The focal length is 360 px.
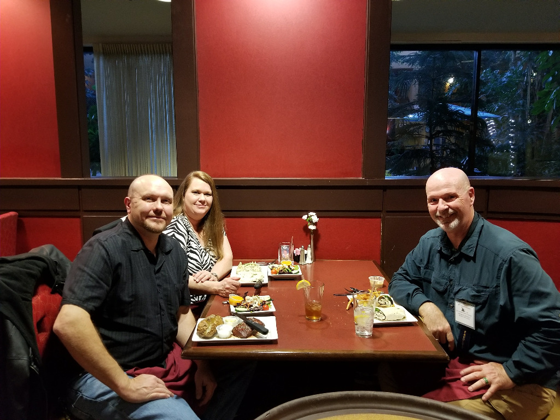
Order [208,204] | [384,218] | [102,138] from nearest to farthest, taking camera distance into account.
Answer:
[208,204] → [384,218] → [102,138]

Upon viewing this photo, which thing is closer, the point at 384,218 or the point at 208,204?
the point at 208,204

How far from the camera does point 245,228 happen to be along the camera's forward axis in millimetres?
2885

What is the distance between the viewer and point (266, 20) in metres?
2.72

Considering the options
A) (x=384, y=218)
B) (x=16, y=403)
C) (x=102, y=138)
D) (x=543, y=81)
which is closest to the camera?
(x=16, y=403)

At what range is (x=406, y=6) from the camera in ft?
14.6

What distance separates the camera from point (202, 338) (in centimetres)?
139

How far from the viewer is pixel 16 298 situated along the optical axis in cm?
125

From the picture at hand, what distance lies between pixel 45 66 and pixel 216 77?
53.6 inches

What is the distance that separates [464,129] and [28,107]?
5031mm

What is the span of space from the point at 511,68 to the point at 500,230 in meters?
4.40

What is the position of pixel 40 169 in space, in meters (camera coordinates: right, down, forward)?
(-1.95, -0.33, 2.91)

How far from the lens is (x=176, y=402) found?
1.38 metres

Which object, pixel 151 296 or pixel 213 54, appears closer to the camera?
pixel 151 296

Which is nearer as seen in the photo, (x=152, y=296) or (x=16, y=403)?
(x=16, y=403)

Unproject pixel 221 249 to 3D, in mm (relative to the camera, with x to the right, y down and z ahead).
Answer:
(-396, 270, 2441)

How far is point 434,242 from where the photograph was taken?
1.85 metres

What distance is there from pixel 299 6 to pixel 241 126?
3.24ft

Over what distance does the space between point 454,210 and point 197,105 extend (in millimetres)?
2008

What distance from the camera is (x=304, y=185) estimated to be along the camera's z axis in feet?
9.21

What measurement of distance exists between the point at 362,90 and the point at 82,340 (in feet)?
8.02

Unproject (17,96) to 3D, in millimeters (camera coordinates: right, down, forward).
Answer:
(-2082, -901, 2850)

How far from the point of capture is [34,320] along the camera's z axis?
1.36m
